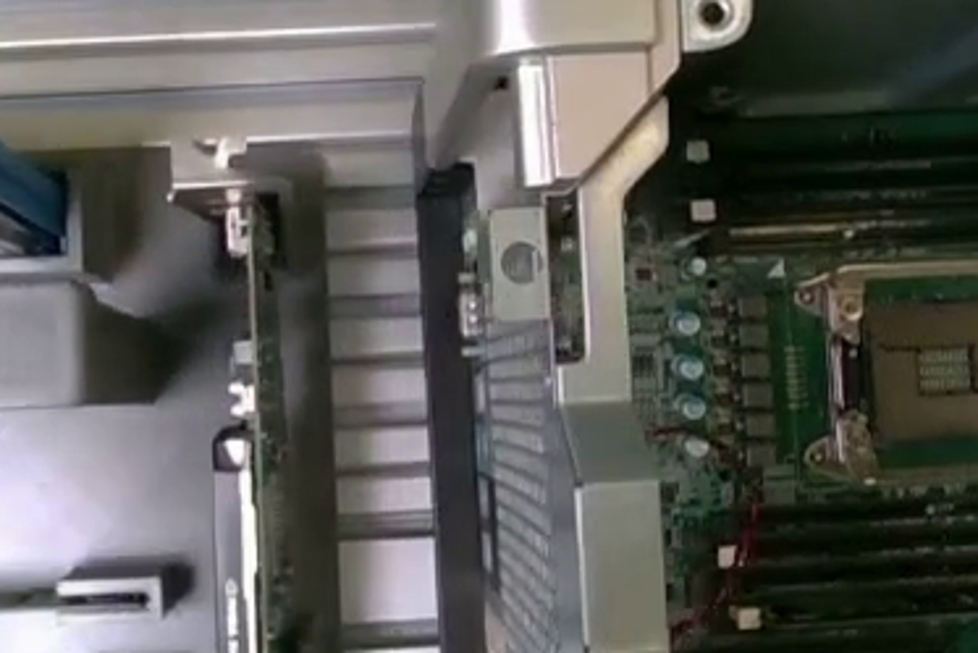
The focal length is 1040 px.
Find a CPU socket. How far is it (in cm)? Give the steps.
Pixel: (947, 389)
Edge pixels: (933, 263), (944, 475)
Size in the image = √((944 − 933)² + (475 − 263)²) = 212 px
Real size ≈ 7.4 cm
Depth = focal length × real size ÷ size in the image = 1040 × 7.4 ÷ 212 = 36.3 cm
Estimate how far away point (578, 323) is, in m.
0.224
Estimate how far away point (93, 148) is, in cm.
37.8
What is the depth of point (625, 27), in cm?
21.0
